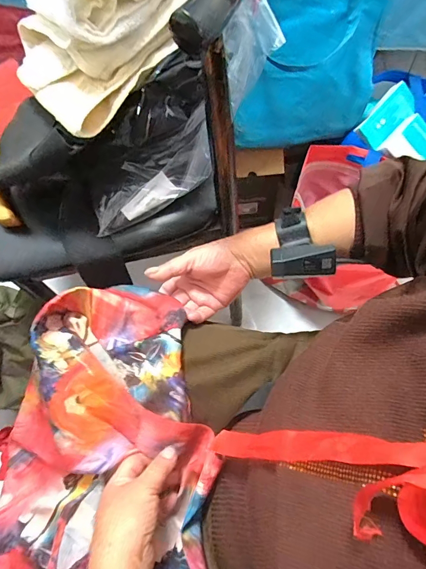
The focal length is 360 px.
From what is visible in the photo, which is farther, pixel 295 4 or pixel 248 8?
pixel 295 4

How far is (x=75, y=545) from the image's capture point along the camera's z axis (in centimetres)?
36.2

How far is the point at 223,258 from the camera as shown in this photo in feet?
1.391

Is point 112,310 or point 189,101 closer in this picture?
point 112,310

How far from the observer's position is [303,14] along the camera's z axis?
60.8 centimetres

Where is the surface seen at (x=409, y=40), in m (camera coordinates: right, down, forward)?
(0.423, -0.519, 0.762)

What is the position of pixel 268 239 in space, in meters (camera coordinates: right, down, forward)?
(0.066, -0.050, 0.414)

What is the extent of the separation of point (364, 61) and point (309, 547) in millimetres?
810

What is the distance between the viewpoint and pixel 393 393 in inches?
8.36

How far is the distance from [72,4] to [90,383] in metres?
0.344

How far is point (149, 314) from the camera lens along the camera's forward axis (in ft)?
1.286

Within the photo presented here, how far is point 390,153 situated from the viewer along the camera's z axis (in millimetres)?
715

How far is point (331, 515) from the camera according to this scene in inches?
8.19

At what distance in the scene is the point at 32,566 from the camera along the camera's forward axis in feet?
1.147

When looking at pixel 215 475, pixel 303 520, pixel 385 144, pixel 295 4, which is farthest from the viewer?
pixel 385 144

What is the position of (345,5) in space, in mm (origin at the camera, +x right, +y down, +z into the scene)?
(227, -471, 620)

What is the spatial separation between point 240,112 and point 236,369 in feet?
1.627

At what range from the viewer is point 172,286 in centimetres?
45.4

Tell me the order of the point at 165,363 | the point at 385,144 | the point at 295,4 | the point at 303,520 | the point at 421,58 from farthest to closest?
the point at 421,58
the point at 385,144
the point at 295,4
the point at 165,363
the point at 303,520

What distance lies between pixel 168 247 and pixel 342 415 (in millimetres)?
369

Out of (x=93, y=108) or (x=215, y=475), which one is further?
(x=93, y=108)

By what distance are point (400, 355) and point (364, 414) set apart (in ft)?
0.145

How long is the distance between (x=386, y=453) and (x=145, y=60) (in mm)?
416
